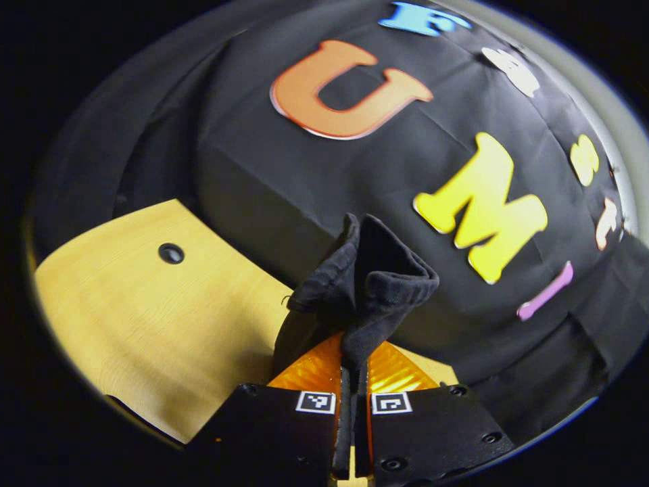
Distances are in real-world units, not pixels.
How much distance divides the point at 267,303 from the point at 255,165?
0.328m

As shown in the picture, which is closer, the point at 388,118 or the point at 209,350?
the point at 209,350

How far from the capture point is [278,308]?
0.446 m

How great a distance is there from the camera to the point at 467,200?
39.0 cm

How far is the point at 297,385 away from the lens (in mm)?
74

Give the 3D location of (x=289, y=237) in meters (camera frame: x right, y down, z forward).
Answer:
(-0.076, -0.014, 0.466)

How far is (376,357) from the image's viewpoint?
93 millimetres

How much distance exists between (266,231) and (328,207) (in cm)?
14.8

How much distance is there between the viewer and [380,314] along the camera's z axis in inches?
3.47

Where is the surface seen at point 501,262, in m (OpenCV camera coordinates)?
(0.462, 0.054, 0.429)

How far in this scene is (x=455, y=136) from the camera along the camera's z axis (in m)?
0.349

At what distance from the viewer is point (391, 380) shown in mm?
73

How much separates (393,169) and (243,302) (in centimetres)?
42.3

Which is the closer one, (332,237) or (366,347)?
(366,347)

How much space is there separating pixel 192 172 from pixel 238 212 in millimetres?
181

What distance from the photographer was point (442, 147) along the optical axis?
36.2cm

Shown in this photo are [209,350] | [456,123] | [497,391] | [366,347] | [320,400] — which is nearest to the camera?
[320,400]
